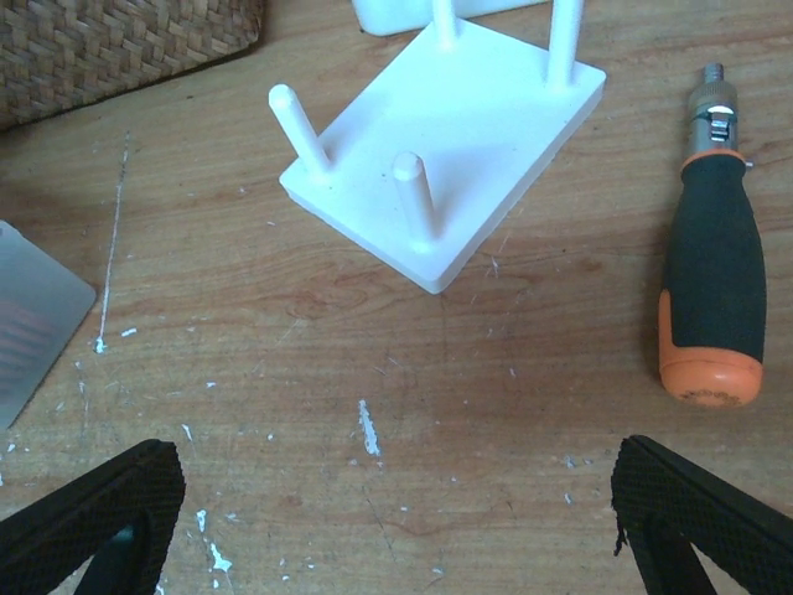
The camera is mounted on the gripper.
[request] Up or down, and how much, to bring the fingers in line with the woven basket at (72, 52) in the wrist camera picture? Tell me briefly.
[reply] 7.4 cm up relative to the gripper axis.
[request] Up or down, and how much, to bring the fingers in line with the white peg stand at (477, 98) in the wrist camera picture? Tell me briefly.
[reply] 4.9 cm up relative to the gripper axis.
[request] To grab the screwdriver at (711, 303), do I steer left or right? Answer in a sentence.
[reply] That's right.
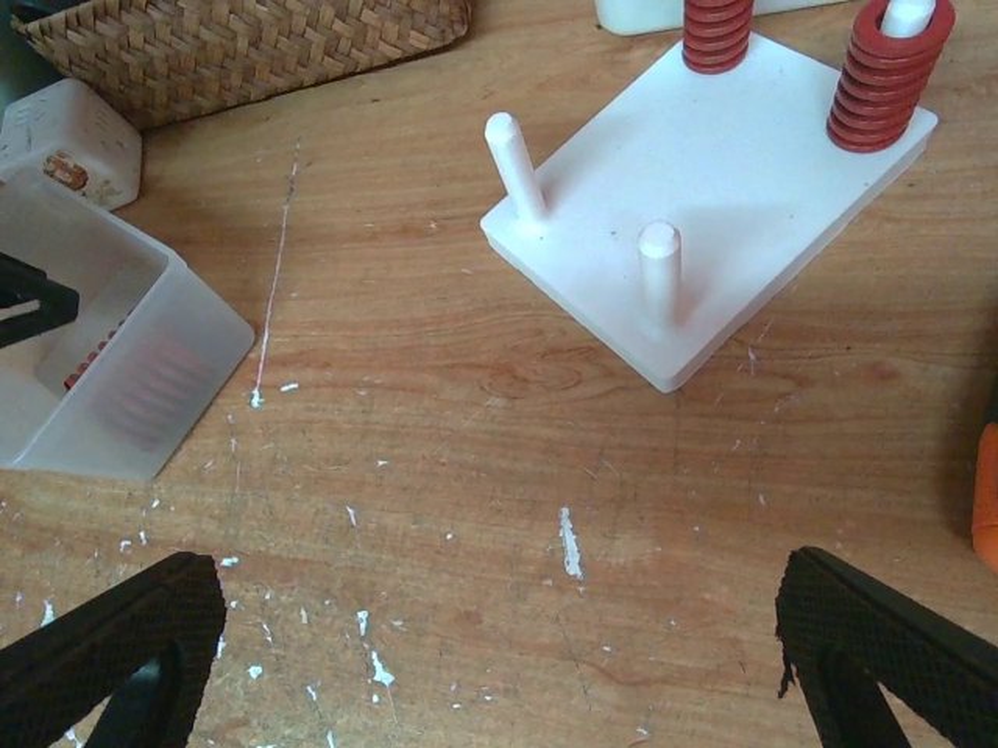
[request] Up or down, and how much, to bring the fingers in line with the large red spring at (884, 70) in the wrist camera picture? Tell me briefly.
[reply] 7.2 cm up relative to the gripper axis.
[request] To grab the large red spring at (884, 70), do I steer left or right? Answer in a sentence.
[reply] That's right.
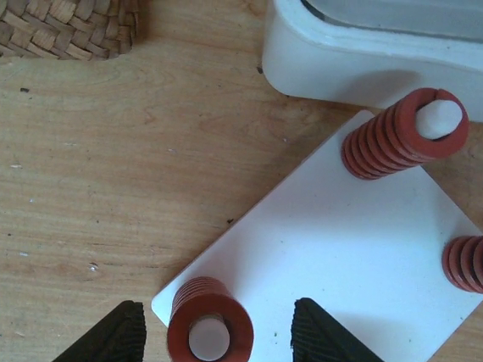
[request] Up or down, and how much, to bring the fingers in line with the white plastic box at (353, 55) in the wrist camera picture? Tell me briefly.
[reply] 6.6 cm up relative to the gripper axis.
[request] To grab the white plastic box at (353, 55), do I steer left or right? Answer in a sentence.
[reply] That's right.
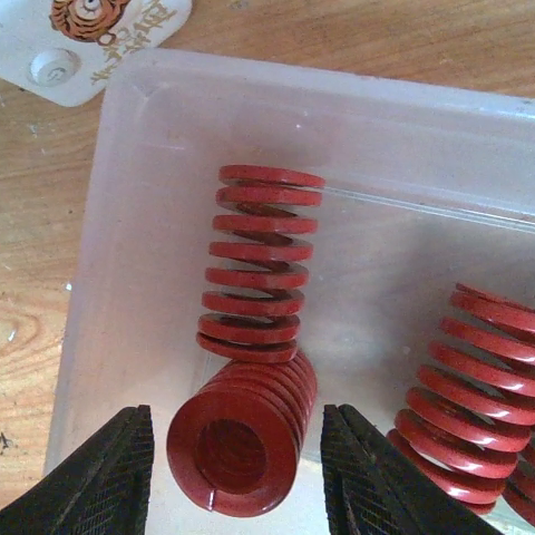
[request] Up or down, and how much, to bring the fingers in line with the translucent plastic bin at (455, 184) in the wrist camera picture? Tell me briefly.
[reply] 4.2 cm up relative to the gripper axis.
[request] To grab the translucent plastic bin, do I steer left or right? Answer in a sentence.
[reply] That's right.
